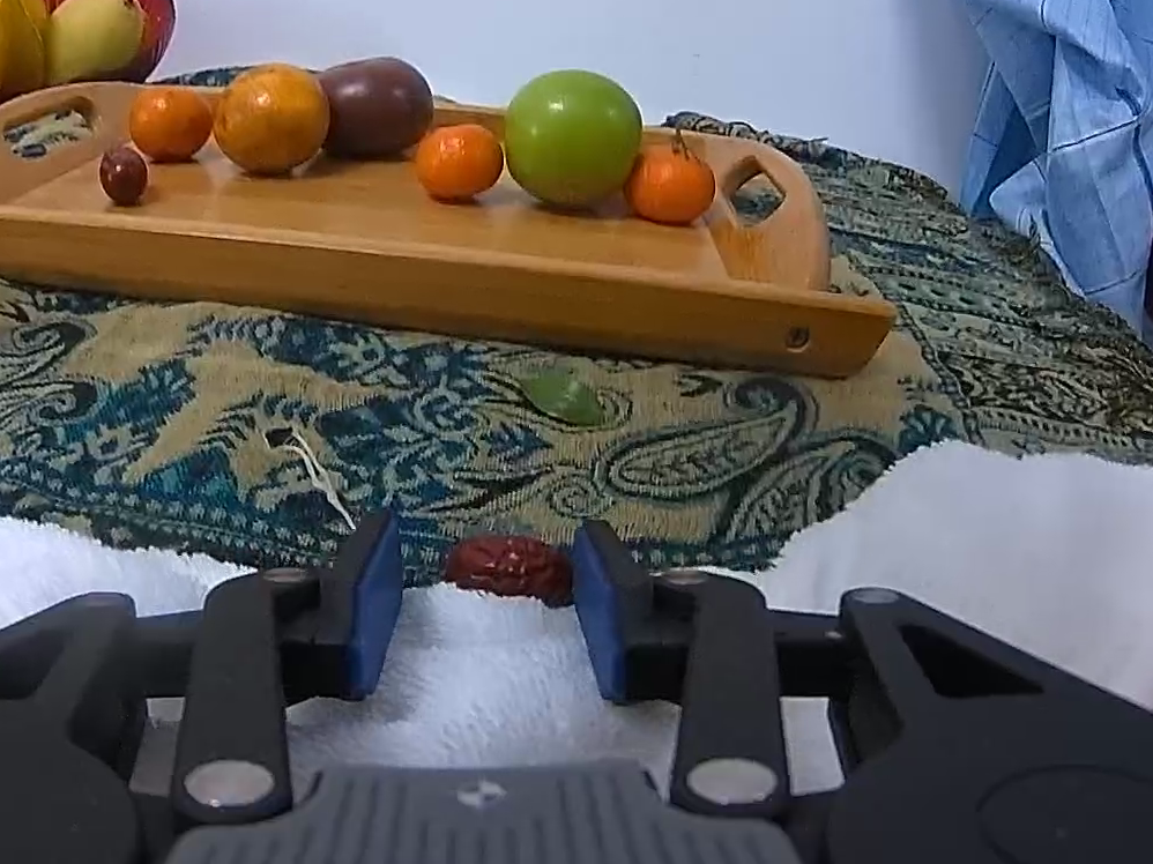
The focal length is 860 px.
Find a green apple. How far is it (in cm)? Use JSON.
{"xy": [574, 126], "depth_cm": 34.0}
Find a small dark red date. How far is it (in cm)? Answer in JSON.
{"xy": [497, 564], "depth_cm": 16.7}
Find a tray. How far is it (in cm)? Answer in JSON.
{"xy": [567, 283], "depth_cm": 25.0}
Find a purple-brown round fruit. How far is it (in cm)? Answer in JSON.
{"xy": [381, 105], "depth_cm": 40.1}
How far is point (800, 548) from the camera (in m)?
0.17
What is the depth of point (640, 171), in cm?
35.2
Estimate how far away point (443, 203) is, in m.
0.36
